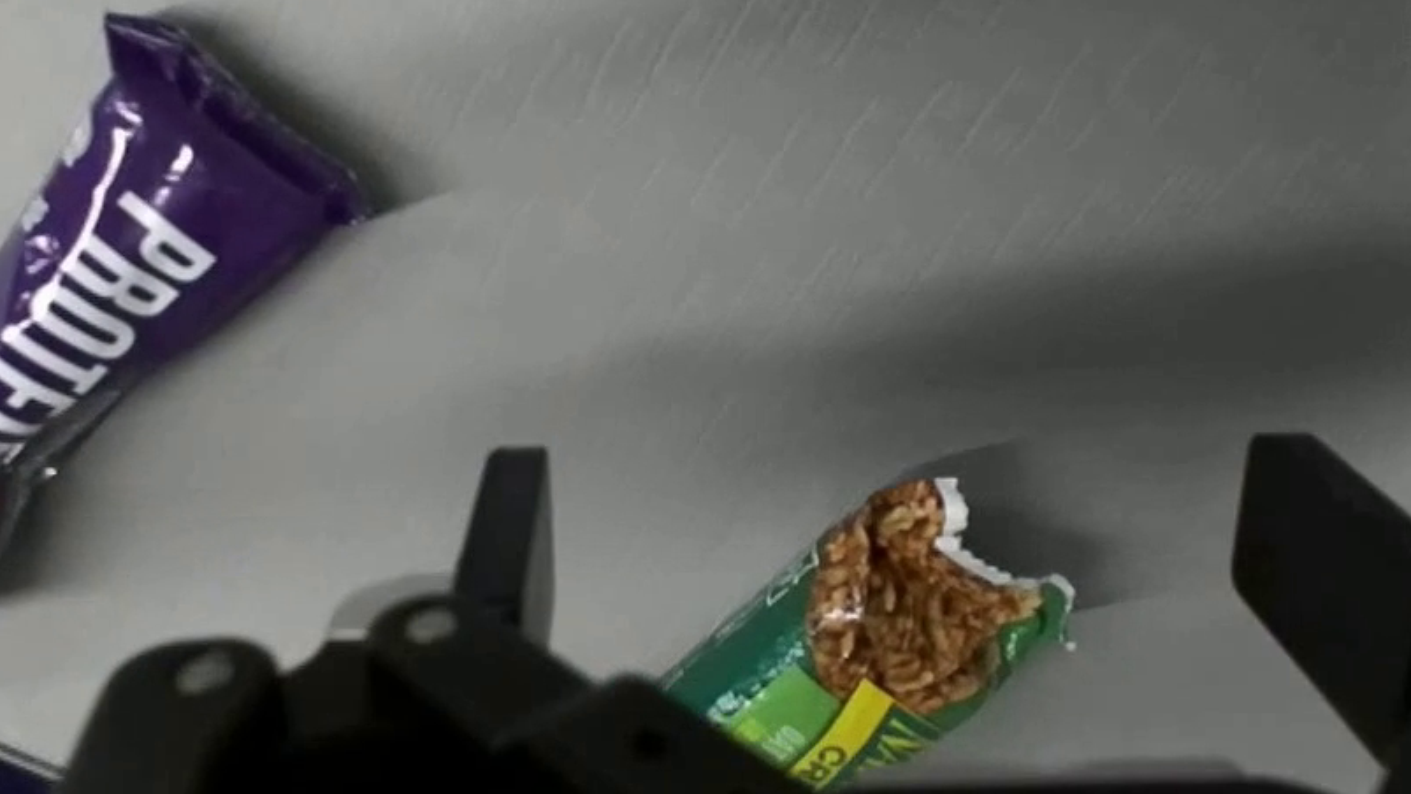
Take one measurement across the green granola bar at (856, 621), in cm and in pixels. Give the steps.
Physical span ≈ 4.3 cm
Edge pixels: (805, 553), (944, 737)
Apparent span = √((944 − 805)² + (737 − 553)²) = 231 px
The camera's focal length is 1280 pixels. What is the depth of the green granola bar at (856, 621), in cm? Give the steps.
Distance = focal length × physical span / apparent span = 1280 × 4.3 / 231 = 23.8 cm
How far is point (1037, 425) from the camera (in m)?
0.24
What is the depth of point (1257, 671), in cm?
26.0
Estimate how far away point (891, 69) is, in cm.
20.8
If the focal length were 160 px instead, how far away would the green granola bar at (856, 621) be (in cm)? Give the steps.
Distance = focal length × physical span / apparent span = 160 × 4.3 / 231 = 3.0 cm
